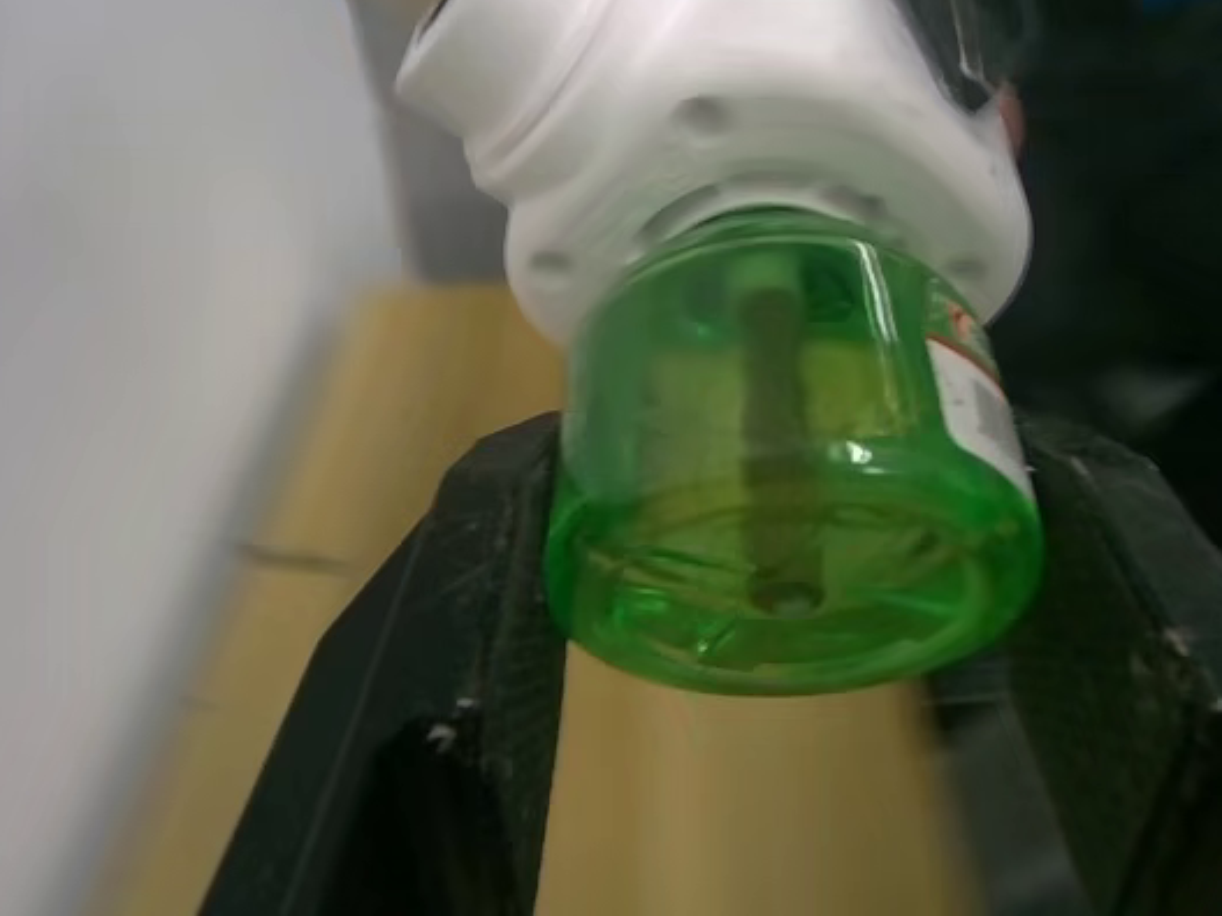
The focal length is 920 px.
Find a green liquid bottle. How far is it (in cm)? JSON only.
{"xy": [794, 509], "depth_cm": 6.9}
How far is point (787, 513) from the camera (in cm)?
6.9
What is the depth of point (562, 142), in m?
0.088
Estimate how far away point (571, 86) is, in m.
0.086
